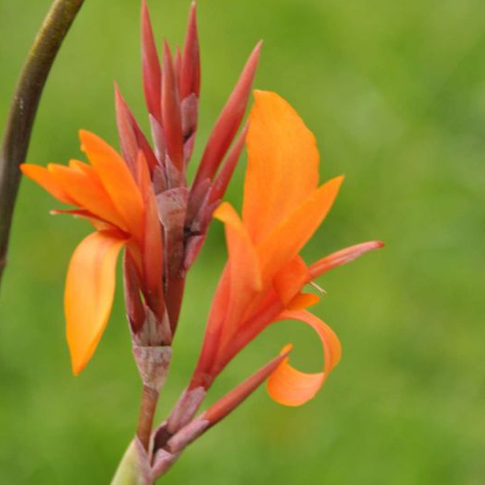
The camera sees the orange petal @ (276, 163) at a depth of 59.2 cm.
The distance between the camera and the canna flower @ (145, 203) comes out to 57.2 cm.
In the real scene, the orange flower @ (274, 250) and the red-tipped bud @ (228, 121) are separated by 4.8 cm, point to point.
